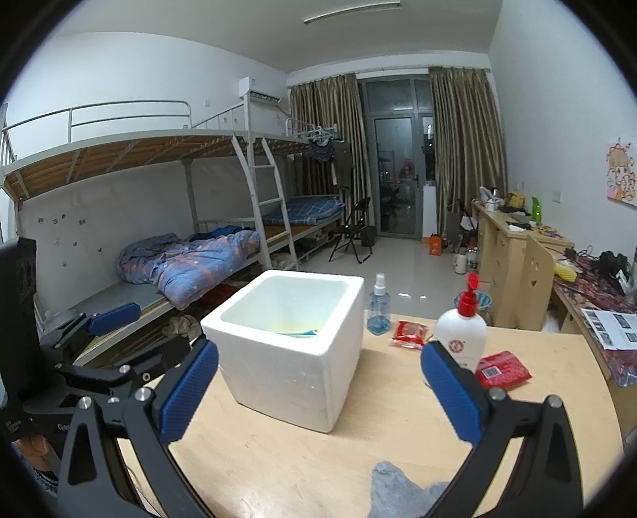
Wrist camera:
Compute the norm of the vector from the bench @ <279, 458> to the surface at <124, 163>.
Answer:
2.27m.
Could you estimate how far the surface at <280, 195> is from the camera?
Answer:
2.00m.
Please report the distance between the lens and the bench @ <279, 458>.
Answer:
0.24m.
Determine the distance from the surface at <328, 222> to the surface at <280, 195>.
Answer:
1.34m.
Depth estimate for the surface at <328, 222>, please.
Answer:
3.26m.
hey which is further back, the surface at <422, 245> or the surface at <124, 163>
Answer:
The surface at <422, 245>.
